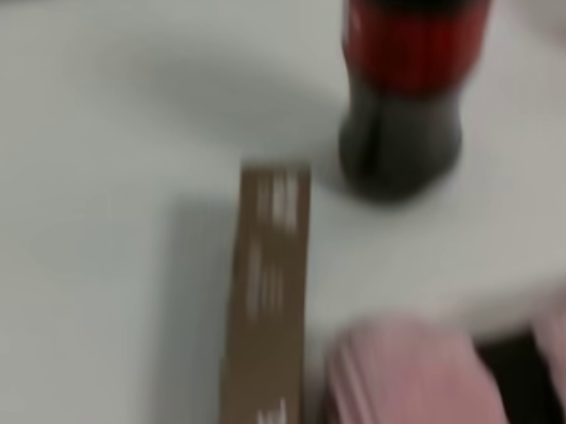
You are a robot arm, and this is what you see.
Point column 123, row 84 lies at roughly 0.57 m from the camera.
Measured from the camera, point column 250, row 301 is 0.44 m away.
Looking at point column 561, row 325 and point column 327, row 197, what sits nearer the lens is point column 561, row 325.
